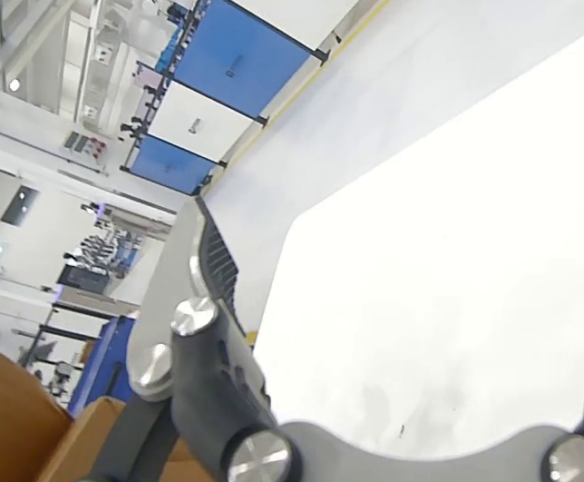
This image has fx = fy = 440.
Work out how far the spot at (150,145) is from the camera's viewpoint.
605.1 cm
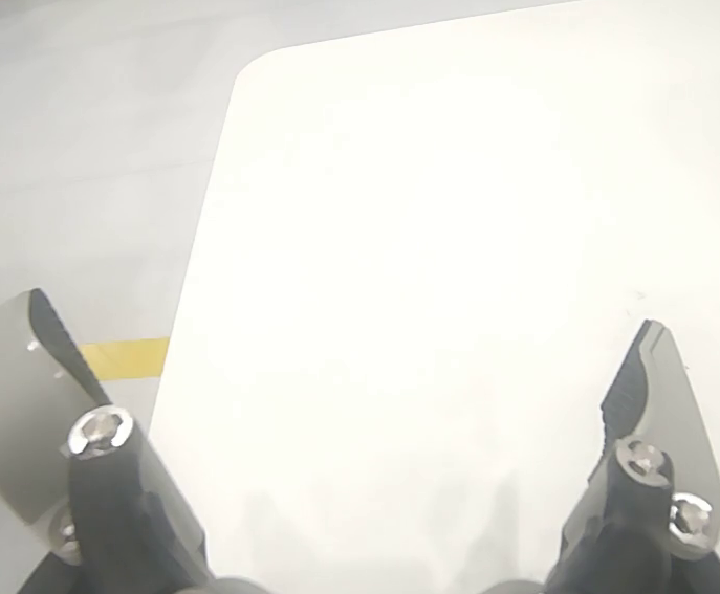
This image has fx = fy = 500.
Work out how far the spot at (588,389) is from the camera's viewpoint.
26.8 cm
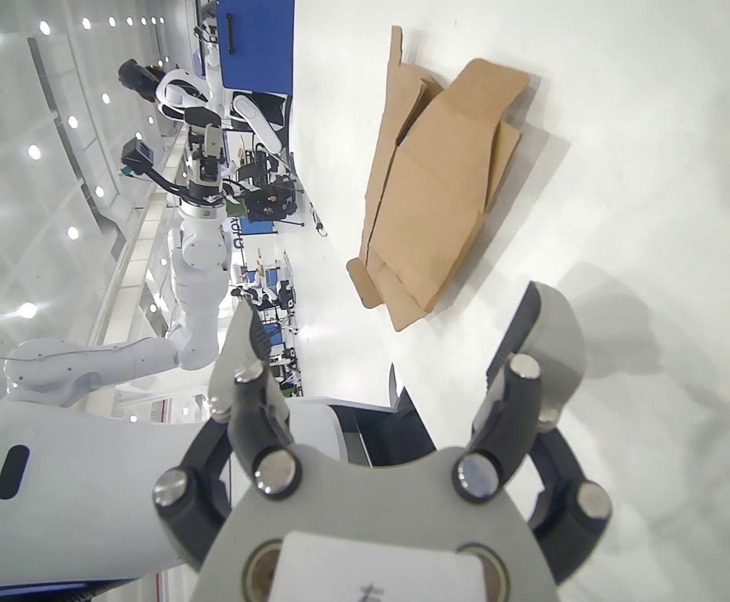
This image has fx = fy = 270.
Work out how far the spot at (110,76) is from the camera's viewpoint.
443.8 cm
